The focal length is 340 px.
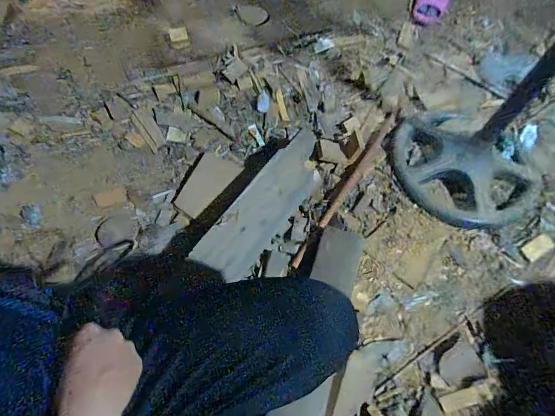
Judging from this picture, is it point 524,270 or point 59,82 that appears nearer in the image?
point 524,270

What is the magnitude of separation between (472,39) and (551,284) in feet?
2.805

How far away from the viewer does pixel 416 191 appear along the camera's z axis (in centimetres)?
92.9

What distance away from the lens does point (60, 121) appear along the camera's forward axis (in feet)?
2.986

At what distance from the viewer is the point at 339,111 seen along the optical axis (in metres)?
1.063

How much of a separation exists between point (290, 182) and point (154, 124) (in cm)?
43.9

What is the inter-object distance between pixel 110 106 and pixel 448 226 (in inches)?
38.79

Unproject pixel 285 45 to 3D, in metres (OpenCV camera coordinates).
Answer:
(0.025, -0.554, 1.147)

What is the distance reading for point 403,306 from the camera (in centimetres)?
78.3

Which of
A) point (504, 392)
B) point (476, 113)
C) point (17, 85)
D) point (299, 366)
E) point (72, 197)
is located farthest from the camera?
point (476, 113)

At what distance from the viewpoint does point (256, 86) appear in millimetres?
1078

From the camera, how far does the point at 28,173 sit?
0.835 meters

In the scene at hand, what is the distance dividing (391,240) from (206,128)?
58.8 cm

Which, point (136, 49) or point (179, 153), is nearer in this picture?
point (179, 153)

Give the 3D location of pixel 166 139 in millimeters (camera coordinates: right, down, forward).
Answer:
(-312, -193, 926)

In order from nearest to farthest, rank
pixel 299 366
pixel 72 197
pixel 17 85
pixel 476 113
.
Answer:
pixel 299 366 → pixel 72 197 → pixel 17 85 → pixel 476 113

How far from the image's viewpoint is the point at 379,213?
34.57 inches

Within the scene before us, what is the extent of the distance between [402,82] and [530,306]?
72.4cm

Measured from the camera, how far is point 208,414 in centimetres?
55.3

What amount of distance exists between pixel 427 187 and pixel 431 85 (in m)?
0.392

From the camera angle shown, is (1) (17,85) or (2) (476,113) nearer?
(1) (17,85)

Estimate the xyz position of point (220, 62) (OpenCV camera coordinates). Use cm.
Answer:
(-18.6, -47.6, 109.0)

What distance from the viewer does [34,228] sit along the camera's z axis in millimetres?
788
